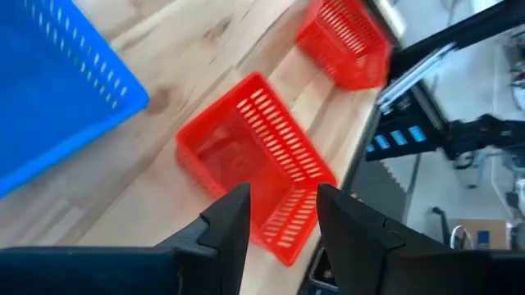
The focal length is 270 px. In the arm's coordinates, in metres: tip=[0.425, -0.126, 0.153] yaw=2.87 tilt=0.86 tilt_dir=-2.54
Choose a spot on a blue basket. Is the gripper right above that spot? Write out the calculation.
Blue basket: pixel (71, 91)
Where the gripper would land: (166, 211)
Error right in the image: about -0.086 m
Error up in the image: about 0.093 m
Image right, in the arm's axes = (cos(yaw), sin(yaw)) = (cos(2.87), sin(2.87)) = (-0.963, 0.268)
Image up, in the arm's axes = (-sin(yaw), cos(yaw)) = (-0.268, -0.963)
Move = error right * image right + error up * image up = -0.086 * (-0.963, 0.268) + 0.093 * (-0.268, -0.963) = (0.058, -0.113) m
New position = tip + move = (0.425, -0.126) + (0.058, -0.113) = (0.483, -0.239) m
Distance to move = sqrt(0.058^2 + (-0.113)^2) = 0.127 m
Lined up (within 0.02 m)? 0.127 >= 0.02, so no
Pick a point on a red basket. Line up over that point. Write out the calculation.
Red basket: pixel (340, 48)
Where the gripper would land: (166, 211)
Error right in the image: about 0.201 m
Error up in the image: about 0.225 m
Image right, in the arm's axes = (cos(yaw), sin(yaw)) = (cos(2.87), sin(2.87)) = (-0.963, 0.268)
Image up, in the arm's axes = (-sin(yaw), cos(yaw)) = (-0.268, -0.963)
Move = error right * image right + error up * image up = 0.201 * (-0.963, 0.268) + 0.225 * (-0.268, -0.963) = (-0.254, -0.163) m
New position = tip + move = (0.425, -0.126) + (-0.254, -0.163) = (0.171, -0.289) m
Distance to move = sqrt((-0.254)^2 + (-0.163)^2) = 0.302 m
Lined up already (within 0.02 m)? 0.302 >= 0.02, so no
